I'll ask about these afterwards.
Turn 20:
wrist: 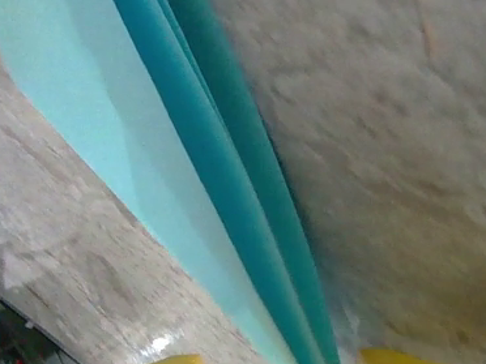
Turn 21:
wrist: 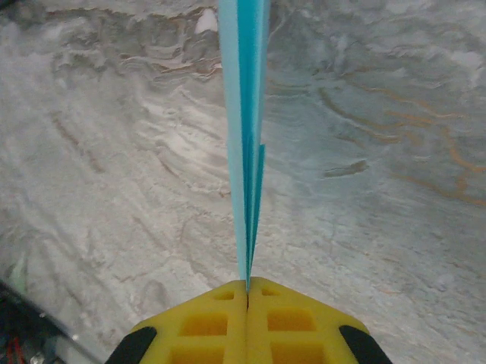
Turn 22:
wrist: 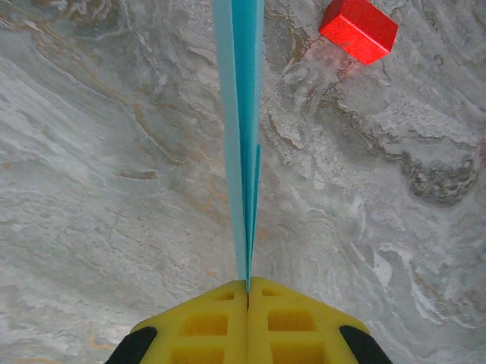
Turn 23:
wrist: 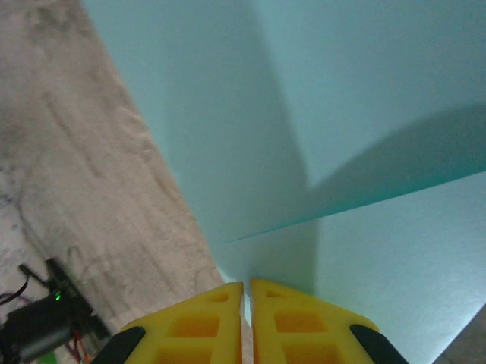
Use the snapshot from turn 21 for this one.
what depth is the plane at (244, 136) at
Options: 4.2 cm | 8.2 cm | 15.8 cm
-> 8.2 cm
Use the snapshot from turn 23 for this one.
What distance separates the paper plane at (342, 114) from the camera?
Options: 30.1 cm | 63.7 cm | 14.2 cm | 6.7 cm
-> 6.7 cm
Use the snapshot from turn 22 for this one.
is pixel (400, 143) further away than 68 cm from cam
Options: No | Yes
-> No
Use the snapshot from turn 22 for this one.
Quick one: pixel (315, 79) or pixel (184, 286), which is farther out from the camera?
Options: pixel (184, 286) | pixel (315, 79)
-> pixel (315, 79)
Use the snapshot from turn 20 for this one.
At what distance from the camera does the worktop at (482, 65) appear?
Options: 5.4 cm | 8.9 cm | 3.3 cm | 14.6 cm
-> 5.4 cm
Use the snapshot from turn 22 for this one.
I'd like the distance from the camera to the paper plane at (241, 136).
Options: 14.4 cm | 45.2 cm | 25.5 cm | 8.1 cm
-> 8.1 cm
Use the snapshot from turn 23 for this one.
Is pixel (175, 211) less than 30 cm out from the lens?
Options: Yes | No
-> Yes
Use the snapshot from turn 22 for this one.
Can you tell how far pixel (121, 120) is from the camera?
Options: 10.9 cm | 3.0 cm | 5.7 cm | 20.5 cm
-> 20.5 cm
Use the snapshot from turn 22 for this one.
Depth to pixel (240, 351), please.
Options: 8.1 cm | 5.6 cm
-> 5.6 cm
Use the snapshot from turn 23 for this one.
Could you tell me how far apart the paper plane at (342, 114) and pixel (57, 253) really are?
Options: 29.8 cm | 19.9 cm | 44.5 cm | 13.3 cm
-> 44.5 cm
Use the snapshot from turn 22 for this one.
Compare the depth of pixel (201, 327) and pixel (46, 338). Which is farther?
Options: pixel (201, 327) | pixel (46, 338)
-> pixel (46, 338)
